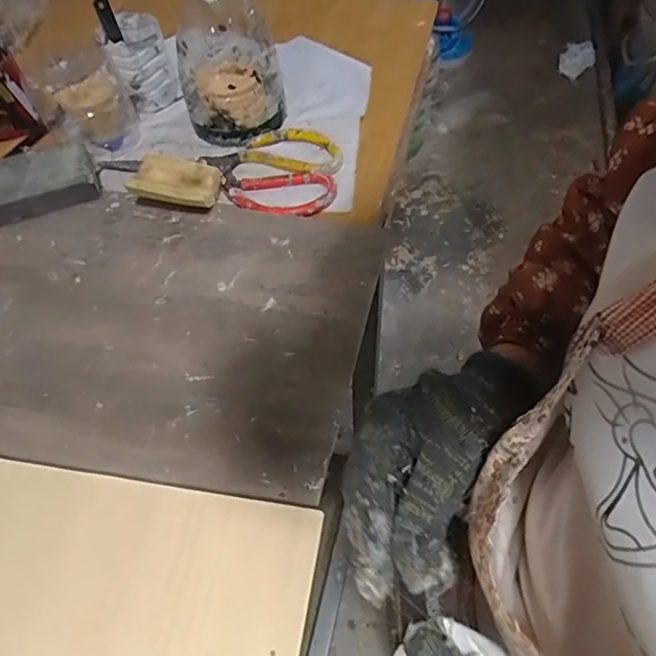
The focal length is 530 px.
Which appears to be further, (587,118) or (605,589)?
(587,118)

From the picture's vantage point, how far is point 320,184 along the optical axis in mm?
505

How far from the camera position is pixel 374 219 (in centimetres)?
48.7

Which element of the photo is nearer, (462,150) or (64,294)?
(64,294)

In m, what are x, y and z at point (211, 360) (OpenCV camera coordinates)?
(-0.086, 0.024, 0.391)

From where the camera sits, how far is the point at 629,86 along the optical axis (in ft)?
5.687

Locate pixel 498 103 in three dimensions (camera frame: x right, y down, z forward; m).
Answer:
(0.597, -0.786, 1.866)

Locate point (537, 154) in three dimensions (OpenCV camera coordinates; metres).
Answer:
(0.698, -0.575, 1.765)

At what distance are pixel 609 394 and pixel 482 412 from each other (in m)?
0.064

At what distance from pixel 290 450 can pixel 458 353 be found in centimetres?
109.1

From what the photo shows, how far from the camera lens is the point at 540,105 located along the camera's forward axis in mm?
1881

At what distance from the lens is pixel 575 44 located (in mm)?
1960

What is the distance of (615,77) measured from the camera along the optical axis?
180.1 centimetres

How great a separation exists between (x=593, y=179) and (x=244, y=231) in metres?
0.278

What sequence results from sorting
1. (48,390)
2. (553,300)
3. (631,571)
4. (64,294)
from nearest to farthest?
(631,571)
(553,300)
(48,390)
(64,294)

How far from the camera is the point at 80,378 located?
390 millimetres

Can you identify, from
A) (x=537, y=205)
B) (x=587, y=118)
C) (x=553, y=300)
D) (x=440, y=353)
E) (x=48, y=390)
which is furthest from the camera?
(x=587, y=118)

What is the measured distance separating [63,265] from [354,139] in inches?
11.80

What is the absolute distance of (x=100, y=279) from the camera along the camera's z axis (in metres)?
0.444

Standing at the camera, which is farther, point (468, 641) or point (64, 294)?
point (64, 294)

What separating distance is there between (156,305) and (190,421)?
10.9cm

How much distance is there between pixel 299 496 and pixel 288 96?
42.6cm

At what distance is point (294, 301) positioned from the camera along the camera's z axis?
418 millimetres
